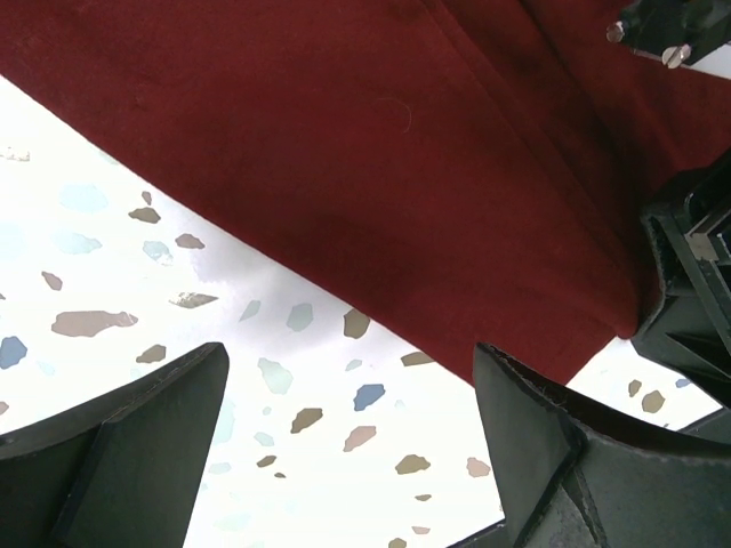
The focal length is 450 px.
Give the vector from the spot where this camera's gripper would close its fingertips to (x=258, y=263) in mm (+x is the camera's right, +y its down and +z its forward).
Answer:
(-38, -30, 31)

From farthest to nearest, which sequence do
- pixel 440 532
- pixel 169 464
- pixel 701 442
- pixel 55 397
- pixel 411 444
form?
pixel 440 532
pixel 411 444
pixel 55 397
pixel 169 464
pixel 701 442

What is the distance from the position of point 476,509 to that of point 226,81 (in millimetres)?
266

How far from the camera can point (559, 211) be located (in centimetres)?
19.3

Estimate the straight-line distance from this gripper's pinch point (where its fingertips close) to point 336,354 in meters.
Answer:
0.057

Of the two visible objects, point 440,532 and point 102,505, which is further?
point 440,532

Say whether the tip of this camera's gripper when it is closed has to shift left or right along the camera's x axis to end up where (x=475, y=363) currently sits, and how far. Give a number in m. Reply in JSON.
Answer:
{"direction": "right", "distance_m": 0.042}

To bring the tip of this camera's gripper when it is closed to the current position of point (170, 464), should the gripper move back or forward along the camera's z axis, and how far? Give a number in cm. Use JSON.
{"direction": "back", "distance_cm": 4.4}

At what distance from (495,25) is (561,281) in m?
0.113

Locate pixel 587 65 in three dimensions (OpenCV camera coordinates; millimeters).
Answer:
(83, -82, 170)

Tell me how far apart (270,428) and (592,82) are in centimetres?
20.6

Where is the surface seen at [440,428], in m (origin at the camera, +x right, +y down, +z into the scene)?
(0.036, 0.080, 0.236)

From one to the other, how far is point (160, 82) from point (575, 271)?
0.184 metres

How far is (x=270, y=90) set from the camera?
0.152 metres

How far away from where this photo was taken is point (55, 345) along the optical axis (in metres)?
0.176

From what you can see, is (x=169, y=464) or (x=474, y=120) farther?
(x=474, y=120)

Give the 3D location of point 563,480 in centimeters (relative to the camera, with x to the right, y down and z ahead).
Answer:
(3.5, 3.7, 8.0)

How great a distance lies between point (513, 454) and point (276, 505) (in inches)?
6.82

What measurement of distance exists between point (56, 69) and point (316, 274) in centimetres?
11.0

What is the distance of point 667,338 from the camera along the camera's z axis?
0.639 ft

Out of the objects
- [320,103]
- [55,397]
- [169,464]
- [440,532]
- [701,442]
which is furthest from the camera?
[440,532]

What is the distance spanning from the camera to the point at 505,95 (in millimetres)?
168

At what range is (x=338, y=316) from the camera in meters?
0.196

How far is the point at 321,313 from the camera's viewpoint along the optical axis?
194 mm

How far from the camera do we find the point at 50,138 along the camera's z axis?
14.7 centimetres

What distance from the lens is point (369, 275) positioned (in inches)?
7.46

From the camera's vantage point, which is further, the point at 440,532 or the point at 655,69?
the point at 440,532
